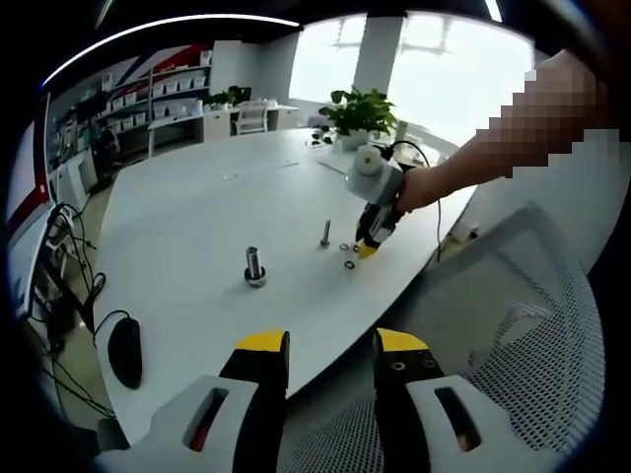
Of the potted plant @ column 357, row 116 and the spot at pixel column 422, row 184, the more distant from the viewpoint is the potted plant @ column 357, row 116.
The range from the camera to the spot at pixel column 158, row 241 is 349 millimetres.
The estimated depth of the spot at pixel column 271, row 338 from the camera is 93 millimetres.
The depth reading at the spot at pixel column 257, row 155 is 808 millimetres.
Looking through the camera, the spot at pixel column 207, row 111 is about 2583 millimetres away.
